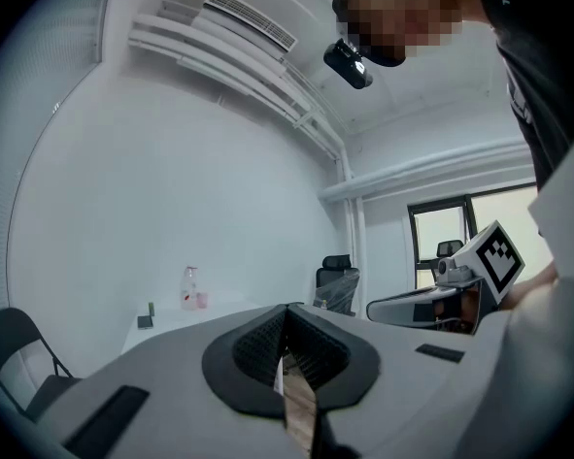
Find the distance between the spot at x=209, y=261 and the camera.
approximately 0.98 metres
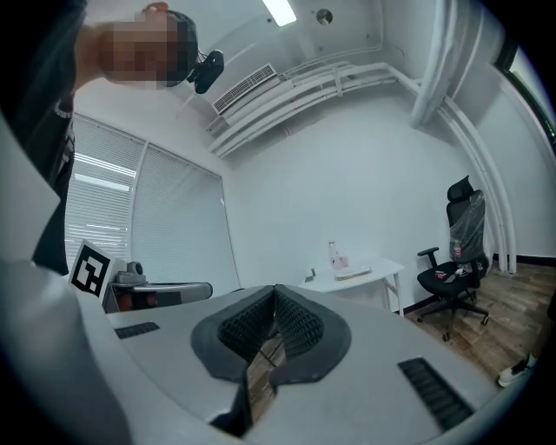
Find the distance between the spot at x=287, y=242 and the camera.
approximately 1.56 metres
